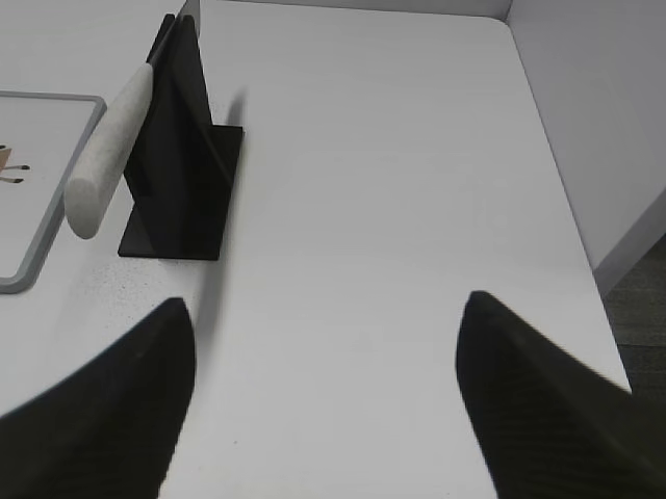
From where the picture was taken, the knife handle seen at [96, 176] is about 10 inches away.
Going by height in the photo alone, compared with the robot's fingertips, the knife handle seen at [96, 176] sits higher.
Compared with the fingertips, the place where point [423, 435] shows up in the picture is lower.
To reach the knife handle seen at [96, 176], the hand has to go left.
